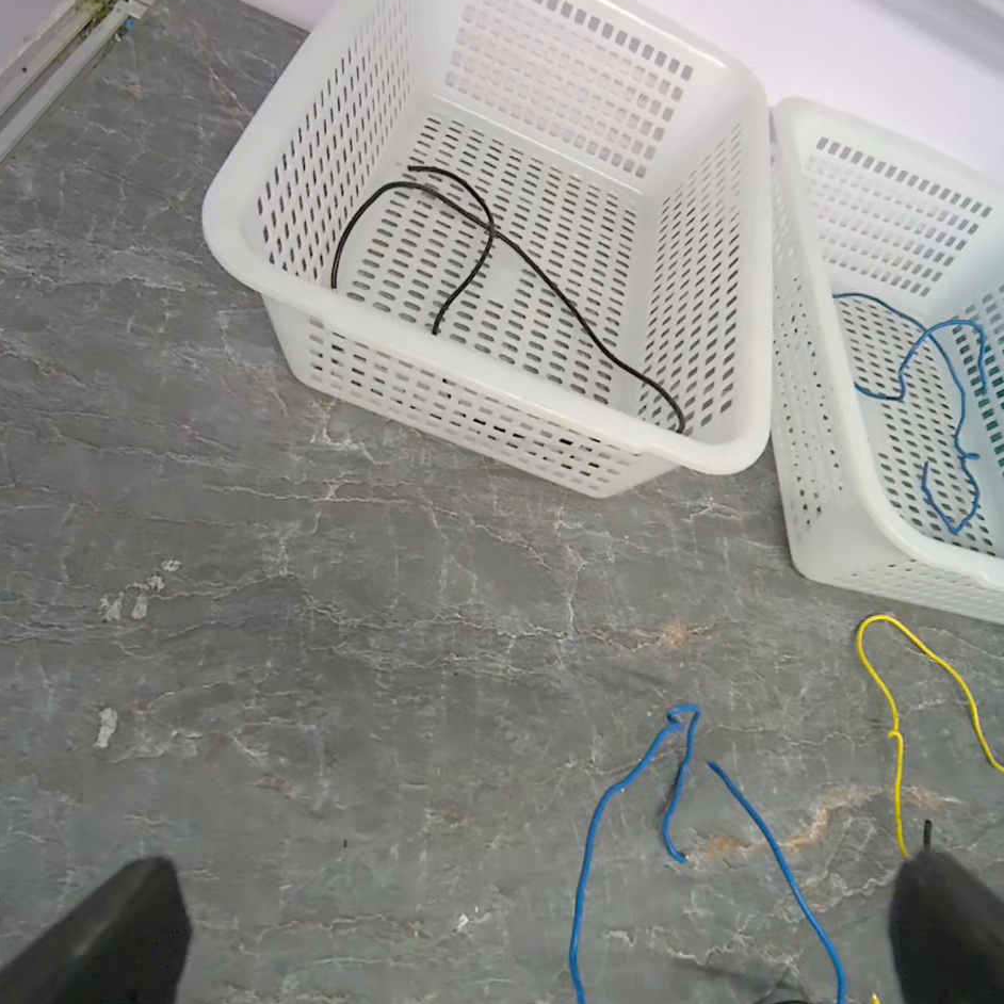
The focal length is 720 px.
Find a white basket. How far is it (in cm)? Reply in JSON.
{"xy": [478, 65], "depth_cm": 52.2}
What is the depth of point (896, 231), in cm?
57.8
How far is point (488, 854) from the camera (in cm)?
31.2
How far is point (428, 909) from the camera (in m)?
0.295
